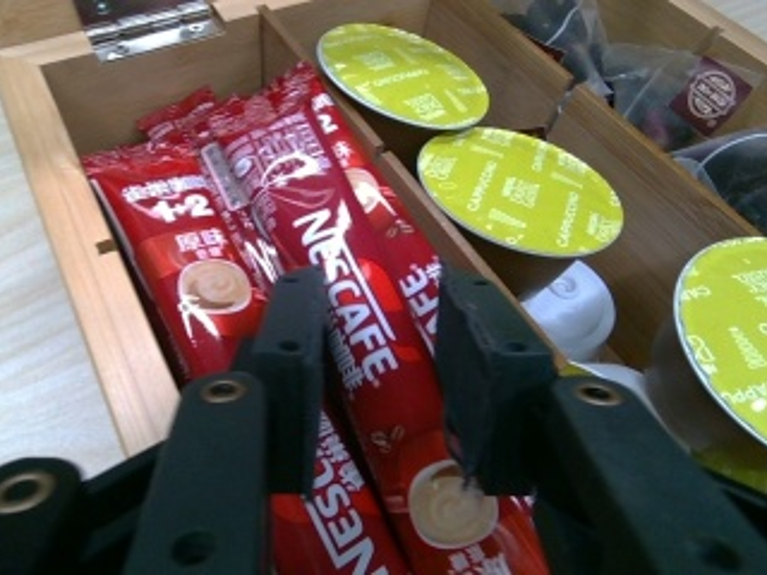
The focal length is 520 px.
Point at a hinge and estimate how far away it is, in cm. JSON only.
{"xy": [130, 27], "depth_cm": 15.4}
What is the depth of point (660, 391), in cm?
11.4
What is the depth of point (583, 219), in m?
0.13
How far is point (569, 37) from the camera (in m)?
0.18
